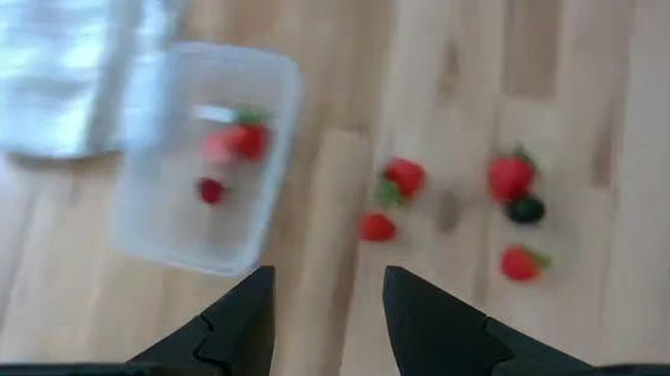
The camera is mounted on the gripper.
to line up with the small strawberry at (523, 263), should the gripper go left or right?
right

Horizontally, is the larger strawberry at (510, 167) to the left or right of the gripper in the frame?
right

To get to the larger strawberry at (510, 167), does the small strawberry at (523, 263) need to travel up or down in the frame?
up

would the gripper's fingertips end up short of the larger strawberry at (510, 167) after going 30 centimetres forward?
no

